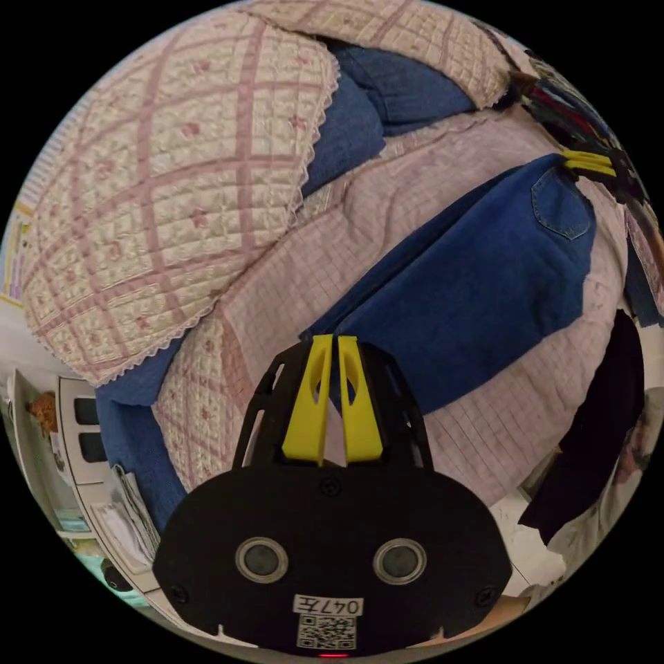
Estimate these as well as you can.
1. Depth of the spot at [162, 376] minus depth of the spot at [241, 487]?
40.7 cm
2. So how far away from us is the spot at [373, 220] in this picture?
30.4 cm
3. Range to the spot at [294, 321]?
33.1 cm
